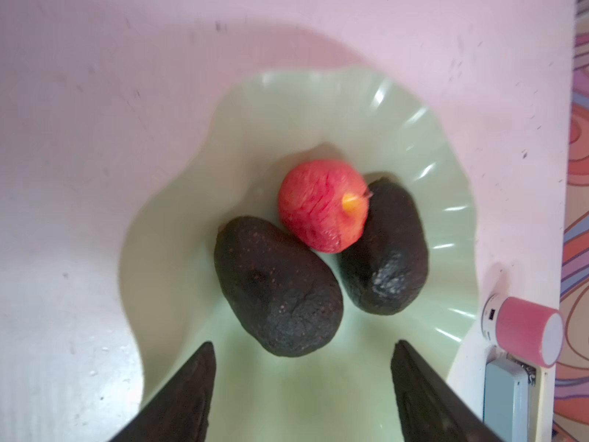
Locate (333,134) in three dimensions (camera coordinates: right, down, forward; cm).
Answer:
(2.5, -5.2, 15.6)

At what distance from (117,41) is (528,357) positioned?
448 mm

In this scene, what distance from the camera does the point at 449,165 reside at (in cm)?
17.5

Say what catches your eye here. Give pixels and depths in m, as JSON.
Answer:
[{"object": "apple", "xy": [323, 206], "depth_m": 0.141}]

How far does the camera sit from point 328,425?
16.0 cm

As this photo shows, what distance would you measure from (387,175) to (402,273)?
0.227 ft

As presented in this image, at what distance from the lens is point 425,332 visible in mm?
198

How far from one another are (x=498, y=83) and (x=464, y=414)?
0.378m

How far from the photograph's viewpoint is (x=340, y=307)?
5.61 inches

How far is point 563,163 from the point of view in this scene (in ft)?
1.272

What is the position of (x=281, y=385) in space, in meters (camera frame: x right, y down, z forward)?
(-0.009, 0.102, 0.166)

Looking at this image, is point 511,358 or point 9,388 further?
point 511,358

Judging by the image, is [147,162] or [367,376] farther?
[367,376]

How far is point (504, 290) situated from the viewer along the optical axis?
0.326 metres

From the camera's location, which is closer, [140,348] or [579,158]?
[140,348]

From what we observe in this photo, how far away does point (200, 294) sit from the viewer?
0.132 meters

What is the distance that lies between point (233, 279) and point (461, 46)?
328mm

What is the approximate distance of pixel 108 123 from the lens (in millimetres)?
138
